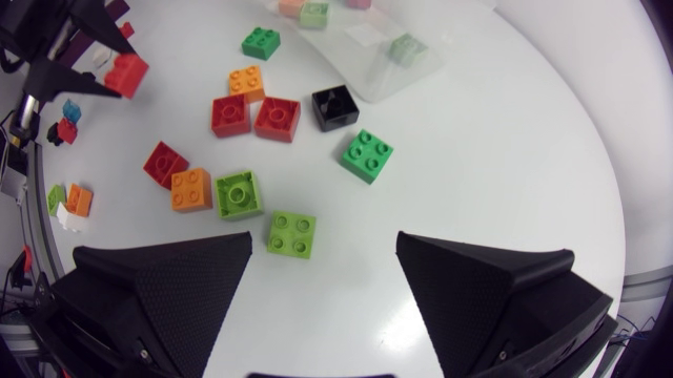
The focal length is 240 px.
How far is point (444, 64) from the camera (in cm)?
24.3
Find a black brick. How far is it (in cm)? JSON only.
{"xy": [334, 105], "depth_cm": 20.1}
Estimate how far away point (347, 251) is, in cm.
18.3
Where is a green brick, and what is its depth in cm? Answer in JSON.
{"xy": [367, 153], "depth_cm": 18.8}
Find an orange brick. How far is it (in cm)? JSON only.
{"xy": [191, 189], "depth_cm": 17.2}
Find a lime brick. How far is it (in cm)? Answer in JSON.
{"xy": [291, 233], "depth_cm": 16.6}
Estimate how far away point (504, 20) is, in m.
0.327
